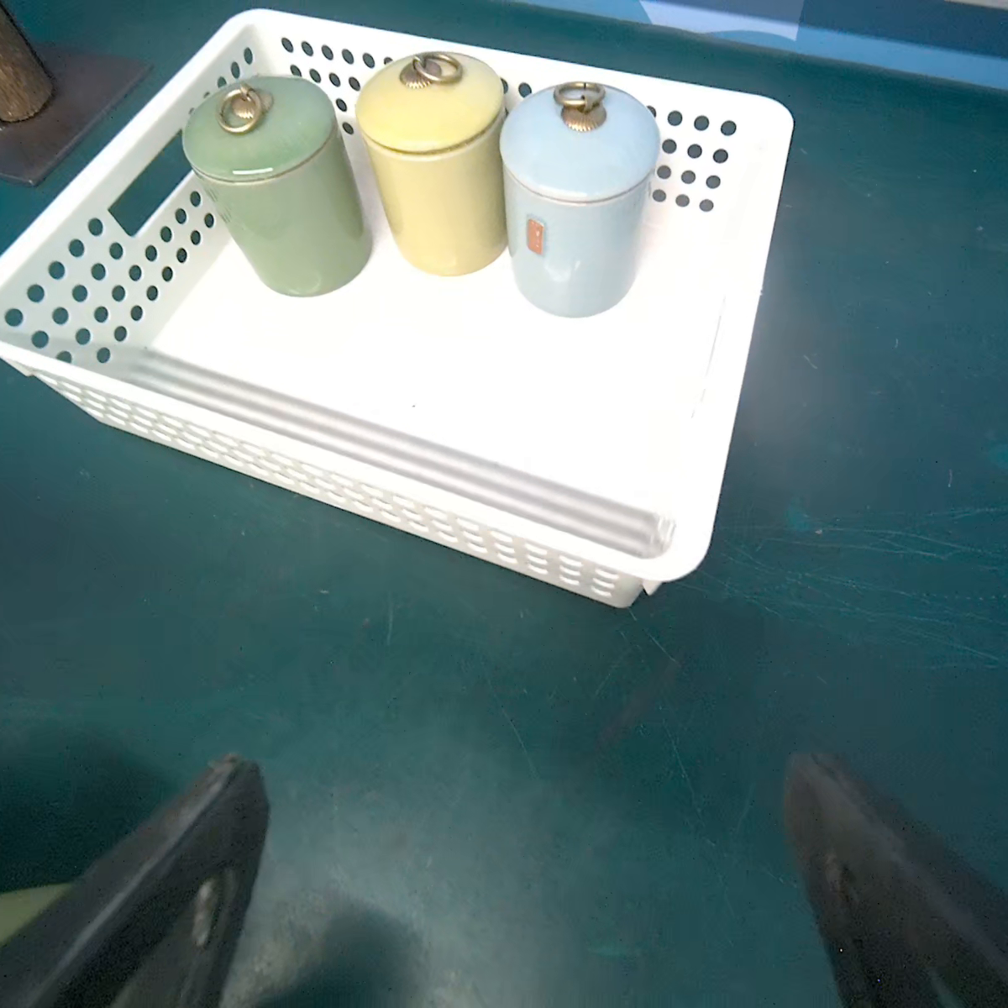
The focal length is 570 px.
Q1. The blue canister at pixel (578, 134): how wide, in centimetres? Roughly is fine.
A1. 7 cm

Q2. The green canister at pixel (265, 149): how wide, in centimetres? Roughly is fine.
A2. 7 cm

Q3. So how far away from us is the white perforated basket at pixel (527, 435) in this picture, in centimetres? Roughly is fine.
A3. 32 cm

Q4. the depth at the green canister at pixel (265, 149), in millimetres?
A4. 285 mm

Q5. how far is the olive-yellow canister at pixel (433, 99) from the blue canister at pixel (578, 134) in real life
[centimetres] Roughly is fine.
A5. 8 cm

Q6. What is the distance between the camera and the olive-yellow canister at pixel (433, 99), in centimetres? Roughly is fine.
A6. 29 cm

